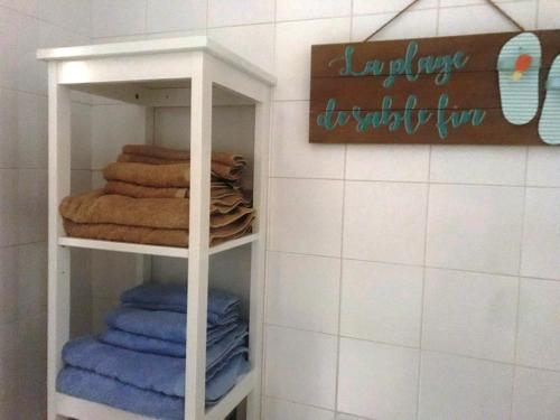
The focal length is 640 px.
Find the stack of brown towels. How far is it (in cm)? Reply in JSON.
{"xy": [158, 201], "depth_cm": 130.8}
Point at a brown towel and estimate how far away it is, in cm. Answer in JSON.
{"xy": [147, 210], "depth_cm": 129.1}
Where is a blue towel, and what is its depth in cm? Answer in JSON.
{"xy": [143, 364], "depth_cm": 133.5}
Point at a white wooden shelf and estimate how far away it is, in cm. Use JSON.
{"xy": [150, 249], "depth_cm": 128.0}
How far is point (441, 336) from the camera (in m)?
1.406
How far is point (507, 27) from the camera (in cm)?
133.5
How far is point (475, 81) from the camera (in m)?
1.338
